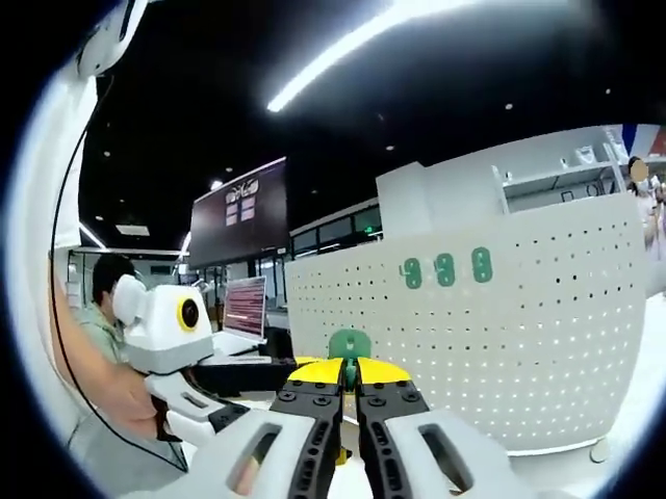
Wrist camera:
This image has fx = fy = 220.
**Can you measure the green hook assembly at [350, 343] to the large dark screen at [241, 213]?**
~78.3 centimeters

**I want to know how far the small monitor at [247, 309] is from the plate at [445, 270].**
~77.3 centimeters

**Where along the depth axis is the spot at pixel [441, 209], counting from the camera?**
~268.1 centimeters

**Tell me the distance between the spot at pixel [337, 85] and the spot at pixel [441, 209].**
~198.2 centimeters

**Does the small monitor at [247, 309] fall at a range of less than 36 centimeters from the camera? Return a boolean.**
false

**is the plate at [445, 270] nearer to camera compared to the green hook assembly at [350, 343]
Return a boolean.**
false

